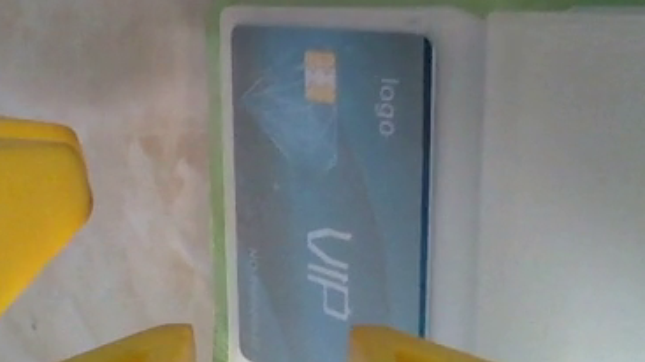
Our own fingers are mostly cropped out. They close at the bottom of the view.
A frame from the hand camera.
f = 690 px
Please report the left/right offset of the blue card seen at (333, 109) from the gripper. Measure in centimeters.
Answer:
1.3 cm right to line up with the blue card seen at (333, 109).
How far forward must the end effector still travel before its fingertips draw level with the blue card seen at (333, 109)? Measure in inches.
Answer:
Still 2.6 in.
